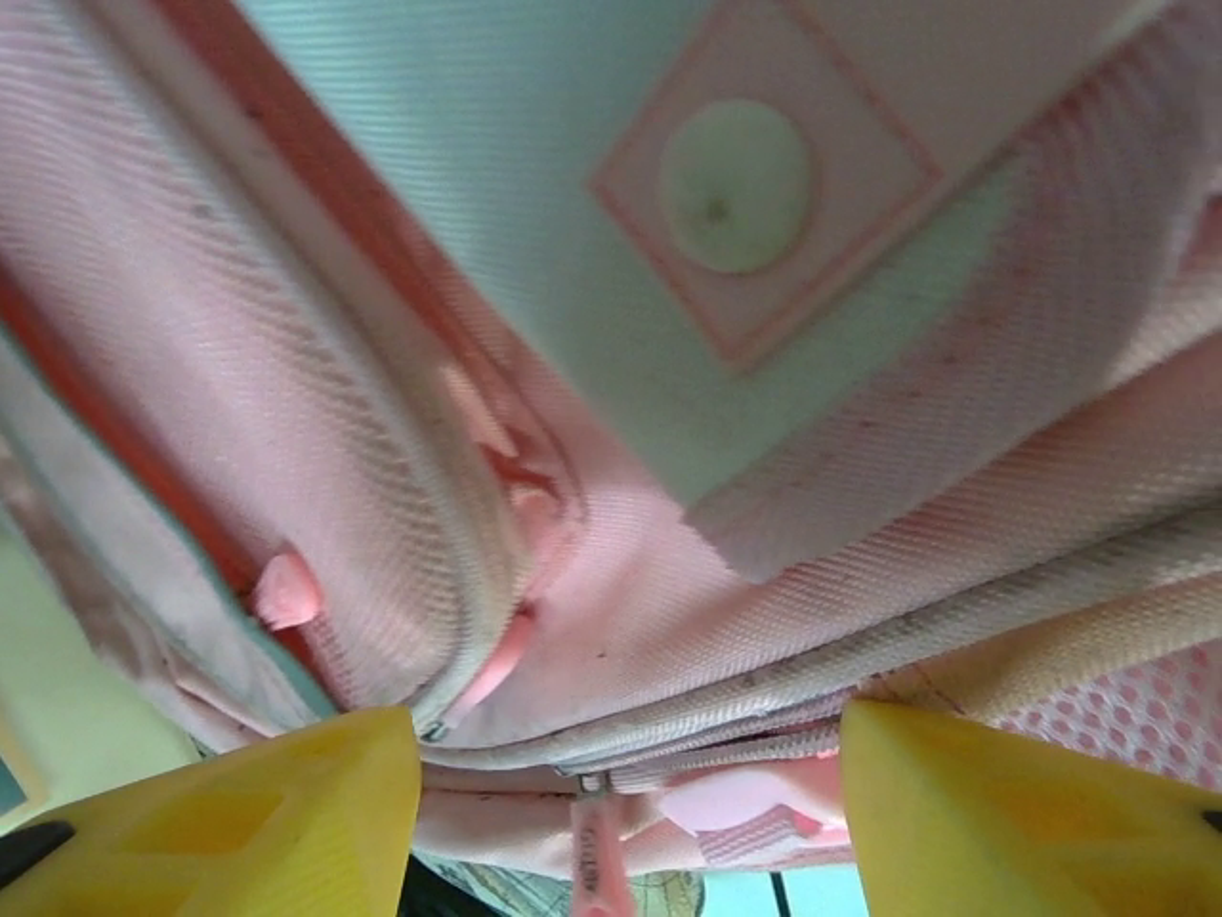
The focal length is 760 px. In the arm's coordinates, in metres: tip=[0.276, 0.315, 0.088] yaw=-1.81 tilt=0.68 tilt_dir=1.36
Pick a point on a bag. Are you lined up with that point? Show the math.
Bag: at (596, 392)
Where the gripper would land if it went straight down: (687, 683)
Error right in the image ≈ -0.011 m
Error up in the image ≈ 0.042 m
Image right, in the arm's axes = (cos(yaw), sin(yaw)) = (cos(-1.81), sin(-1.81)) = (-0.237, -0.972)
Image up, in the arm's axes = (-sin(yaw), cos(yaw)) = (0.972, -0.237)
Move = error right × image right + error up × image up = -0.011 × (-0.237, -0.972) + 0.042 × (0.972, -0.237) = (0.043, 0.001) m
Goal = tip + move = (0.276, 0.315) + (0.043, 0.001) = (0.319, 0.316) m
Distance to move = √(0.043² + 0.001²) = 0.043 m
Lined up (within 0.02 m)? 0.043 ≥ 0.02, so no
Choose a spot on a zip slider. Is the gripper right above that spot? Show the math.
Zip slider: at (600, 874)
Where the gripper would land if it went straight down: (687, 683)
Error right in the image ≈ -0.020 m
Error up in the image ≈ -0.059 m
Image right, in the arm's axes = (cos(yaw), sin(yaw)) = (cos(-1.81), sin(-1.81)) = (-0.237, -0.972)
Image up, in the arm's axes = (-sin(yaw), cos(yaw)) = (0.972, -0.237)
Move = error right × image right + error up × image up = -0.020 × (-0.237, -0.972) + (-0.059) × (0.972, -0.237) = (-0.053, 0.033) m
Goal = tip + move = (0.276, 0.315) + (-0.053, 0.033) = (0.223, 0.348) m
Distance to move = √((-0.053)² + 0.033²) = 0.062 m
Lined up (within 0.02 m)? 0.062 ≥ 0.02, so no
